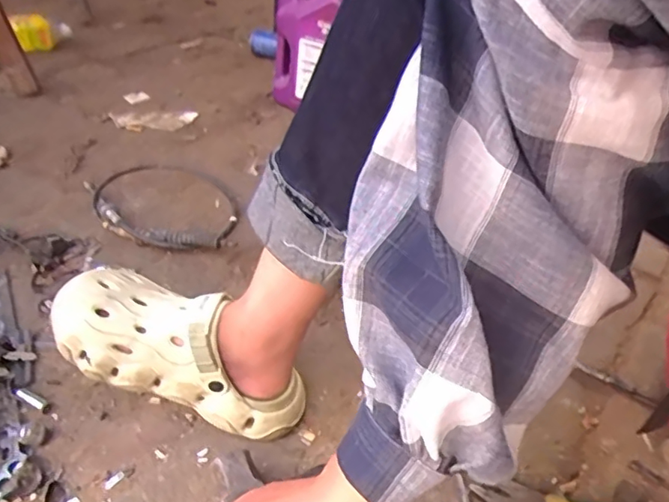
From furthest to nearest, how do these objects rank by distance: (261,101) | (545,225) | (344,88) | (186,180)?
1. (261,101)
2. (186,180)
3. (344,88)
4. (545,225)

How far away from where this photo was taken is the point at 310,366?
624mm

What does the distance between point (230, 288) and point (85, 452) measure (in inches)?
11.24

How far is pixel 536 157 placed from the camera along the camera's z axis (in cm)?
28.7

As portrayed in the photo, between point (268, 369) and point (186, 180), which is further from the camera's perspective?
point (186, 180)

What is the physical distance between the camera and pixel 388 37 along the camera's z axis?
13.28 inches

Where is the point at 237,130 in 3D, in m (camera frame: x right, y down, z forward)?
(-0.195, -0.240, 1.074)

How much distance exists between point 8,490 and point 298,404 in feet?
0.883

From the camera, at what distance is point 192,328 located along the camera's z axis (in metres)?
0.492

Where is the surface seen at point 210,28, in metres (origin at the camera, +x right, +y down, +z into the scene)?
(-0.359, -0.641, 1.550)

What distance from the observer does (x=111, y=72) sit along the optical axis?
1.181 m

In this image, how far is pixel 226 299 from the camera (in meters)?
0.523

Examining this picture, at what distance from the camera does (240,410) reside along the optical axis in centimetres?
52.6

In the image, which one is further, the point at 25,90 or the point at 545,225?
the point at 25,90

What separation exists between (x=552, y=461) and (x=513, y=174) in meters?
0.393

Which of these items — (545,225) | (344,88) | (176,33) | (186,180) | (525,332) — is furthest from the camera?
(176,33)

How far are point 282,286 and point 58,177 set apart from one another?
560 mm

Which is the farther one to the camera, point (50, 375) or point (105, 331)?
point (50, 375)

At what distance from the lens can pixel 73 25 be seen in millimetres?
1313

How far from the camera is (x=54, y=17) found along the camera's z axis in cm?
123.1

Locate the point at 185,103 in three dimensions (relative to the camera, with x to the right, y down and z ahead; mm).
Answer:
(-315, -312, 1133)

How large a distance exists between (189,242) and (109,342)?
0.301m

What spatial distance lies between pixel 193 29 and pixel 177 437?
1311 mm
